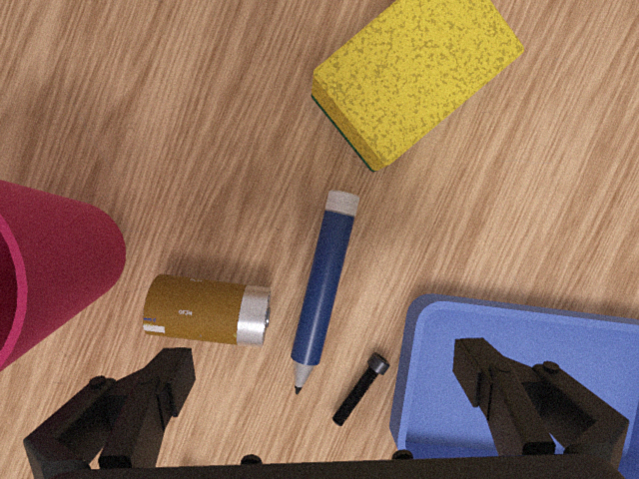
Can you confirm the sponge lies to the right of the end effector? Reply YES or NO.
YES
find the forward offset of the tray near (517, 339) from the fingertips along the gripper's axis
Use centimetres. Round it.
The remaining forward travel before the fingers are even with the tray is 8 centimeters.
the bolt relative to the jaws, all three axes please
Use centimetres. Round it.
Relative to the gripper's fingertips, the bolt is positioned 2 centimeters to the right, 6 centimeters down and 6 centimeters forward.
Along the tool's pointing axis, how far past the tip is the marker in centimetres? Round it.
Along the gripper's pointing direction, the marker lies ahead of the fingertips by 7 centimeters.
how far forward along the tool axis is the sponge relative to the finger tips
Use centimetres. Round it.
The forward offset of the sponge from the gripper's fingertips along the gripper's axis is 7 centimeters.
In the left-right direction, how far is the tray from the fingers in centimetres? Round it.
The left-right offset of the tray with respect to the end effector is 12 centimeters to the right.
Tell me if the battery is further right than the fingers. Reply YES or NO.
NO
